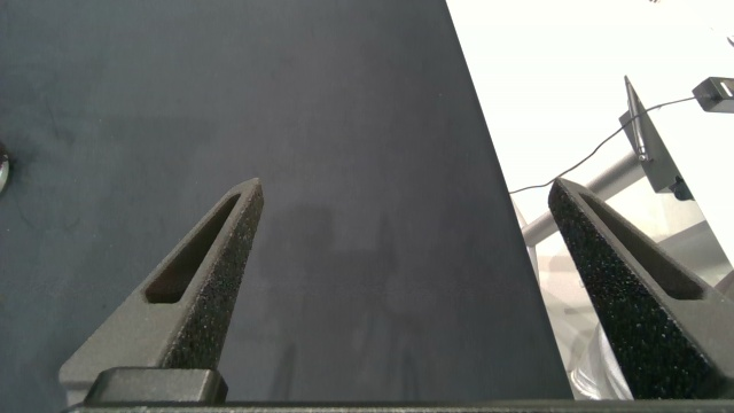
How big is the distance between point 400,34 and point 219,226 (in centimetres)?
51.2

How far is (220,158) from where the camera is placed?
0.40m

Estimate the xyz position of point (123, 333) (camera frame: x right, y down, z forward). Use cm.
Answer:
(-4.8, 2.4, 7.1)

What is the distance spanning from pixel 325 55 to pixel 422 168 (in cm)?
20.4

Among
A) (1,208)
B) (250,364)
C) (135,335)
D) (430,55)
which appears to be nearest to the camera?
(135,335)

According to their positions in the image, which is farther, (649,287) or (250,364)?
(250,364)

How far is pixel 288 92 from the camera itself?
45.4cm

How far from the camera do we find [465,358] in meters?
0.35

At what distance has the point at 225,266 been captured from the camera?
93 mm

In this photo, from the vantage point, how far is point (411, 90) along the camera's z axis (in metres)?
0.49

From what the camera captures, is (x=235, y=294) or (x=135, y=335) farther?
(x=235, y=294)

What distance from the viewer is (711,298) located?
0.08 meters

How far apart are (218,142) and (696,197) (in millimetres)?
640

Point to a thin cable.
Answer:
[590,156]

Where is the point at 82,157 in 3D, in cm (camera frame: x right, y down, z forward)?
(-29.2, -5.0, 37.1)

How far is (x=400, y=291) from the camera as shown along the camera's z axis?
1.206ft

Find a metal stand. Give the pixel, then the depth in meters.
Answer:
(619, 178), 0.717 meters

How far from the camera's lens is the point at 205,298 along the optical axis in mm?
81

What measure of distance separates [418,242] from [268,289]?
0.16m
